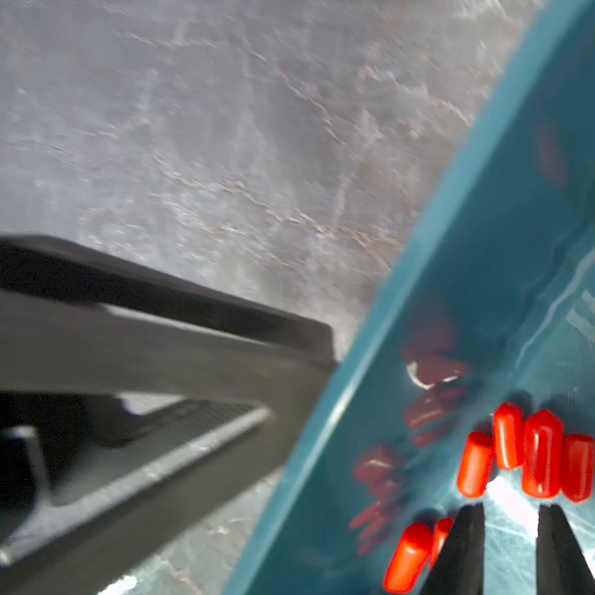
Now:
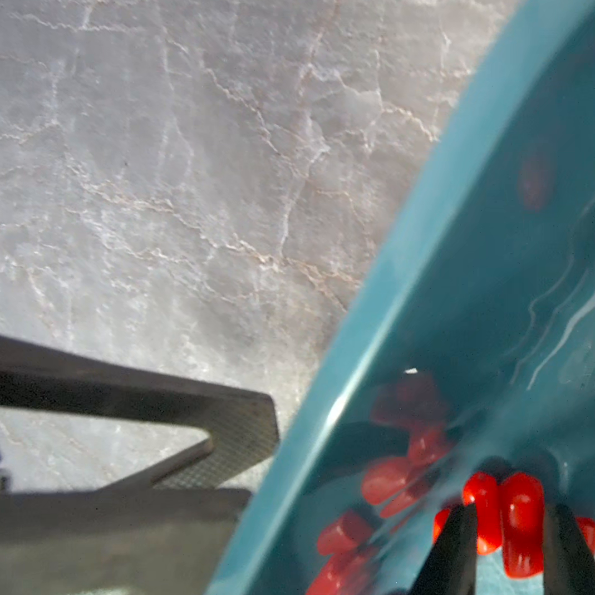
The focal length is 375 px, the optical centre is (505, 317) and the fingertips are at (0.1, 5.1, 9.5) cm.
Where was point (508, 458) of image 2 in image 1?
[527, 387]
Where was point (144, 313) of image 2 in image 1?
[213, 279]
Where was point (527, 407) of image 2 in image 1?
[544, 342]
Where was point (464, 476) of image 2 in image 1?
[489, 402]
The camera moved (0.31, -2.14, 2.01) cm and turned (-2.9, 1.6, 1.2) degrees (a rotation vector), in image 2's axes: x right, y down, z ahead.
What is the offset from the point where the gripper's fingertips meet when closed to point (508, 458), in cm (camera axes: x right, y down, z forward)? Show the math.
Match in image 1: (527, 387)
Lens distortion: small
Corrected for the turn = (527, 387) rotated by (2.9, -1.6, -1.2) degrees = (518, 367)
Shift in y = 367 - 458 = -91 px
Pixels from centre = 367 - 317 = 50 px
Depth = (focal length * move down - pixels from centre * move ahead) / shift = (375 * (-2.14) - 50 * 2.01) / (-91) = (-802.5 - 100.5) / (-91) = -903 / (-91) = 9.9 cm
Right of the camera: about 0.1 cm
Down from the camera: about 3.5 cm
From the fingertips = (right, down, depth) - fingertips = (0.1, 3.5, 9.9) - (0.1, 5.1, 9.5) = (0.0, -1.6, 0.4) cm
Would closing now pinch that exact spot? maybe
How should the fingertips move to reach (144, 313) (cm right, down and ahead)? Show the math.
Match in image 1: (213, 279)
Lens distortion: small
Corrected for the turn = (213, 279) rotated by (2.9, -1.6, -1.2) degrees = (193, 265)
Shift in x = 193 - 144 = 49 px
Pixels from centre = 193 - 505 = -312 px
Depth = (focal length * move right - pixels from centre * move ahead) / shift = (375 * 0.31 - (-312) * 2.01) / 49 = (116.25 - (-627.12)) / 49 = 743.37 / 49 = 15.2 cm
Right of the camera = (x - centre x) * depth / focal length = (144 - 505) * 15.2 / 375 = -14.6 cm
Down from the camera = (y - centre y) * depth / focal length = (313 - 317) * 15.2 / 375 = -0.2 cm
From the fingertips = (right, down, depth) - fingertips = (-14.6, -0.2, 15.2) - (0.1, 5.1, 9.5) = (-14.7, -5.3, 5.7) cm
Would closing now pinch that exact spot? no
